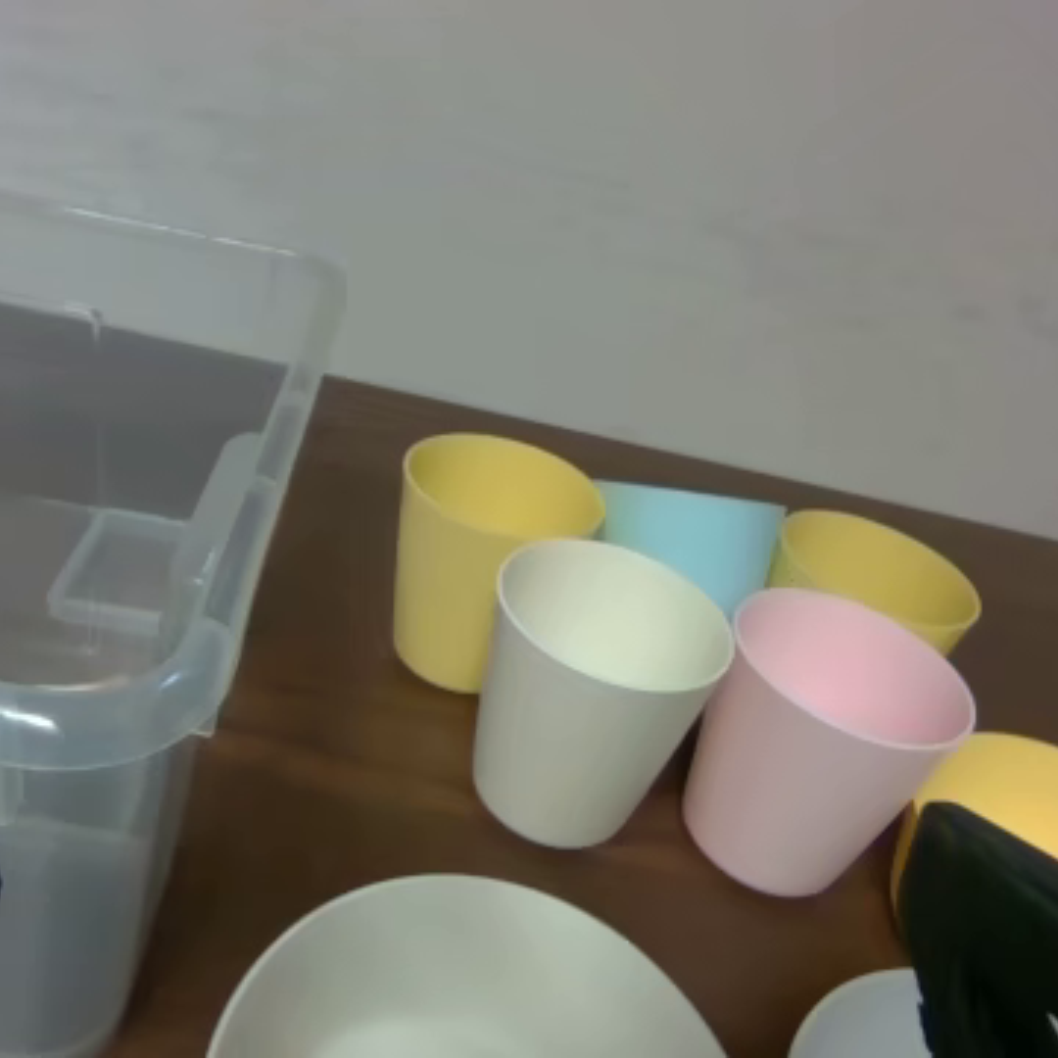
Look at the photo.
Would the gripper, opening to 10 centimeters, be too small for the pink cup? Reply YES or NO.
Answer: NO
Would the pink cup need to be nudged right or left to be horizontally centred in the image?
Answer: Left
